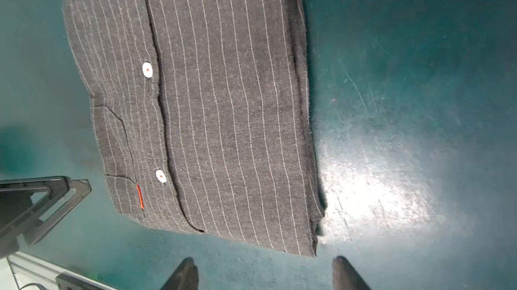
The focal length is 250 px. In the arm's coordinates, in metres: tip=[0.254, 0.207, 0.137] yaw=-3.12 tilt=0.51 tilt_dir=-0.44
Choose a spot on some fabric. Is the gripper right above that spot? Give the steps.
Fabric: pixel (197, 10)
Spot straight below the gripper: (322, 162)
Gap right in the picture ≈ -0.091 m
Gap up in the picture ≈ 0.110 m
Picture right, in the arm's axes = (cos(yaw), sin(yaw)) = (cos(-3.12), sin(-3.12)) = (-1.000, -0.022)
Picture up, in the arm's axes = (-sin(yaw), cos(yaw)) = (0.022, -1.000)
Move = gap right × picture right + gap up × picture up = -0.091 × (-1.000, -0.022) + 0.110 × (0.022, -1.000) = (0.093, -0.108) m
Target = tip + move = (0.254, 0.207) + (0.093, -0.108) = (0.347, 0.099) m
Length of the move = √(0.093² + (-0.108)²) = 0.143 m
Lined up (within 0.02 m)? 0.143 ≥ 0.02, so no
